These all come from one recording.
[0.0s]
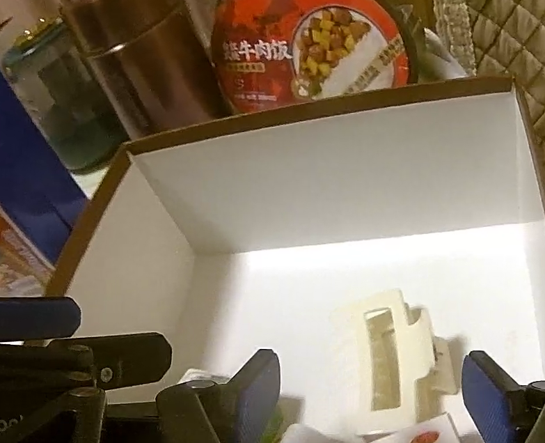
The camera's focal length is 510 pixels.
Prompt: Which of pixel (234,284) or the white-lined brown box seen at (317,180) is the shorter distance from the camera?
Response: the white-lined brown box seen at (317,180)

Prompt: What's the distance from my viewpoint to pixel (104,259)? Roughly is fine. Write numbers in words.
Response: thirty centimetres

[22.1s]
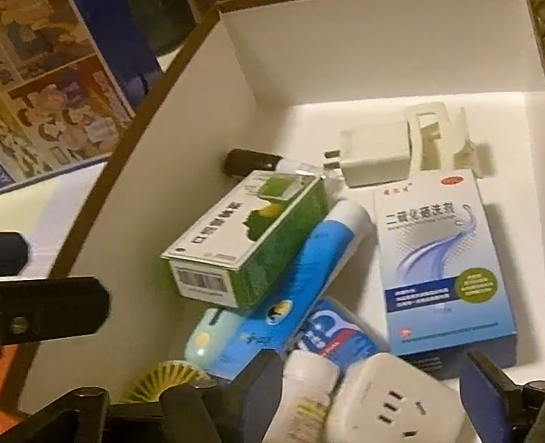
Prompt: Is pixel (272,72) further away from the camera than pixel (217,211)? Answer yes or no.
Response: yes

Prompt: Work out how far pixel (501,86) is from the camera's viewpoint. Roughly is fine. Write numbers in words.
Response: thirty-nine centimetres

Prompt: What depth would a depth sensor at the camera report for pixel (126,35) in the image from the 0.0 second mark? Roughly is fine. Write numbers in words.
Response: forty-three centimetres

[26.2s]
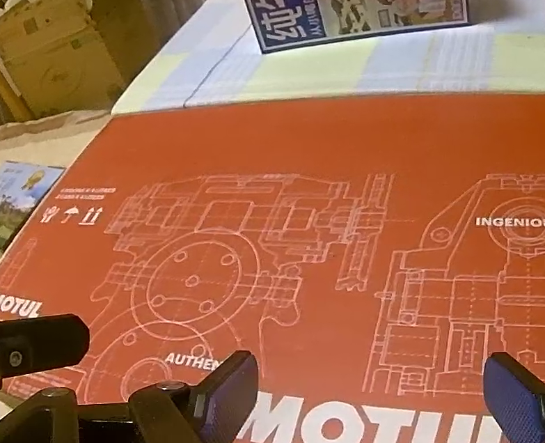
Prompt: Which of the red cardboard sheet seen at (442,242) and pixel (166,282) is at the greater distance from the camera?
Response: pixel (166,282)

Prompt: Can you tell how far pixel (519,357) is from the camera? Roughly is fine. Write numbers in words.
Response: twenty-nine centimetres

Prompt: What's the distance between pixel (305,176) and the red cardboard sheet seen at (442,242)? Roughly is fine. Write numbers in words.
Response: fifteen centimetres

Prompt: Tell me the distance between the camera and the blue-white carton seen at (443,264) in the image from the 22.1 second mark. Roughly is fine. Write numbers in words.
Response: twenty-seven centimetres

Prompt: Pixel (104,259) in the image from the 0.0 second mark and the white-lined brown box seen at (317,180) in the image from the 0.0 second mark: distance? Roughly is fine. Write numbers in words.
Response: fourteen centimetres

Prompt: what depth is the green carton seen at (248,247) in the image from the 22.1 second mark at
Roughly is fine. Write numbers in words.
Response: twenty-nine centimetres

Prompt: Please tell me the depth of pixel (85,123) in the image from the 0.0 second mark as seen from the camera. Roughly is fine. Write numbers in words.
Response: fifty-four centimetres

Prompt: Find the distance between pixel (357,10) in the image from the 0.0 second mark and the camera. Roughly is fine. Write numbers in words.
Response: thirty-eight centimetres

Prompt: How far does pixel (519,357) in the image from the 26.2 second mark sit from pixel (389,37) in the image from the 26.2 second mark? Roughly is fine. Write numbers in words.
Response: forty-six centimetres

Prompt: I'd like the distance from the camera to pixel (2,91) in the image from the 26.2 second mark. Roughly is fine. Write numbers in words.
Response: one hundred forty-seven centimetres

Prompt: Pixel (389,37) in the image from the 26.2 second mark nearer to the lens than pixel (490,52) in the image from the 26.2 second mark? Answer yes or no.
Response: no

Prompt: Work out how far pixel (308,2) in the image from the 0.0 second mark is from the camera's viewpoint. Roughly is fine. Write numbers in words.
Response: forty centimetres

